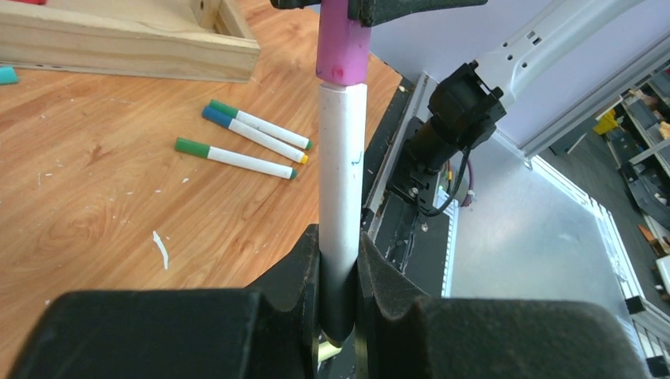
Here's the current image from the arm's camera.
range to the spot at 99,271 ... 24 cm.
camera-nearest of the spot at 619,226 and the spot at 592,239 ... The spot at 592,239.
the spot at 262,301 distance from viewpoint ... 4 cm.
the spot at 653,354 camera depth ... 54 cm.
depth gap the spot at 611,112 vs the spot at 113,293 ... 467 cm.
